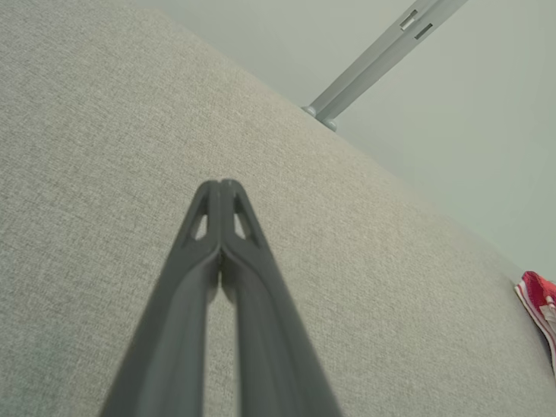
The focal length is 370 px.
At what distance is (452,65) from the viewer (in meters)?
0.73

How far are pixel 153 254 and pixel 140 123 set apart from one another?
9.6 cm

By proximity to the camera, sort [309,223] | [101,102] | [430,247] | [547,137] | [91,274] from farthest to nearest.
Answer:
[547,137], [430,247], [309,223], [101,102], [91,274]

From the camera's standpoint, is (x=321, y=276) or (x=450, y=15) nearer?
(x=321, y=276)

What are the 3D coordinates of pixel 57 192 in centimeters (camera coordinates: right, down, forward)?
(-11.2, -0.7, 17.2)

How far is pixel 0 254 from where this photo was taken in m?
0.14

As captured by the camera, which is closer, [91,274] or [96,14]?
[91,274]

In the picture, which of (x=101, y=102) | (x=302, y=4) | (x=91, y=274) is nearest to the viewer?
(x=91, y=274)

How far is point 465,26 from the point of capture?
2.211ft

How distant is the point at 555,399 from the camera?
438mm

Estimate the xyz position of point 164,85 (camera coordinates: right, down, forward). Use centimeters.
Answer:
(-8.8, -9.8, 27.5)

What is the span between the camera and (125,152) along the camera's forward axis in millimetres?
214

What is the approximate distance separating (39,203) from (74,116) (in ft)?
0.22

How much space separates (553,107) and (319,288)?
2.538 feet

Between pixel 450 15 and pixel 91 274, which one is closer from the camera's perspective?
pixel 91 274

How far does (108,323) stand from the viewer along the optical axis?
0.16 metres

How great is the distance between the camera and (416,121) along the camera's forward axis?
0.82m

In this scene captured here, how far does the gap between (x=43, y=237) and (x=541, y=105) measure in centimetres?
91.2

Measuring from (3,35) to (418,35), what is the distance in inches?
26.41

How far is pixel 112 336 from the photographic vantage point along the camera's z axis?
0.531 ft

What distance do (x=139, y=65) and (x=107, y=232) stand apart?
153 millimetres

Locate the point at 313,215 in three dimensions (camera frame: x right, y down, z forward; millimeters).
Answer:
(28, 5, 315)

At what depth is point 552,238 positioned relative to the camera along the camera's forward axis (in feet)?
3.60
